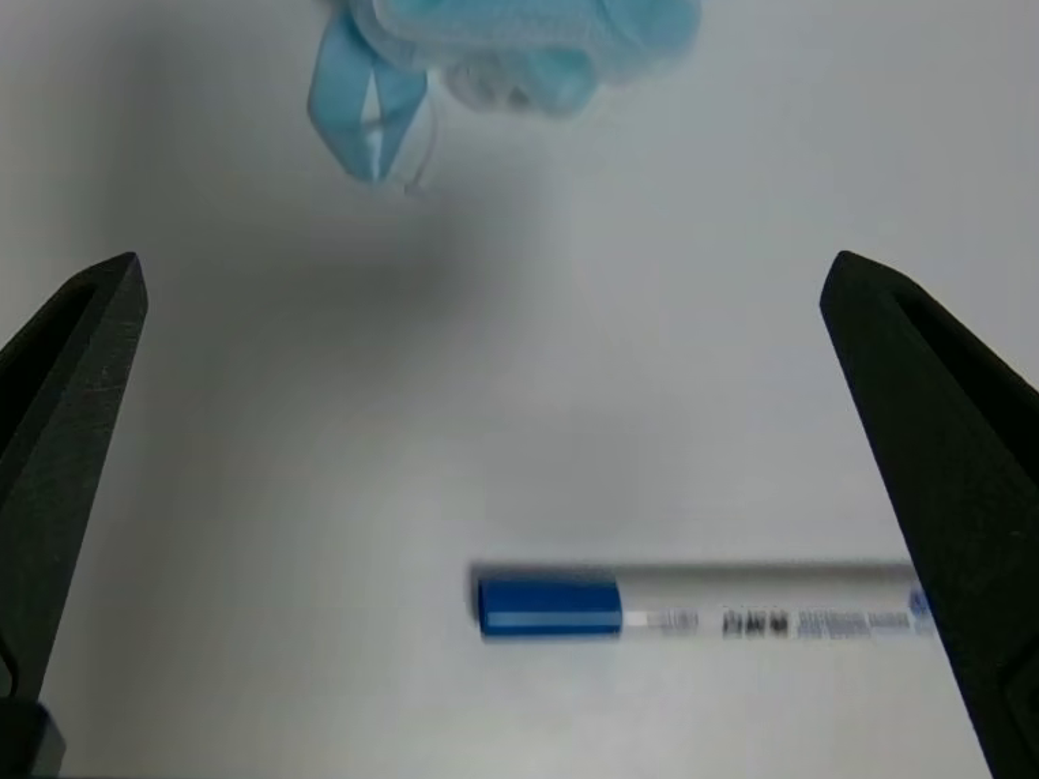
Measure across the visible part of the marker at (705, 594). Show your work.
Real size ≈ 2.2 cm
Endpoints: (705, 565), (705, 639)
Size in the image = 639 − 565 = 74 px
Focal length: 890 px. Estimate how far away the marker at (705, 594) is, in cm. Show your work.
Distance = focal length × real size ÷ size in the image = 890 × 2.2 ÷ 74 = 26.5 cm
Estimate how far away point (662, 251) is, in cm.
28.6
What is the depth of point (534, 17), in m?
0.21
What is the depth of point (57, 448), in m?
0.10
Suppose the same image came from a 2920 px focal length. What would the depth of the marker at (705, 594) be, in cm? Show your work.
Distance = focal length × real size ÷ size in the image = 2920 × 2.2 ÷ 74 = 86.8 cm
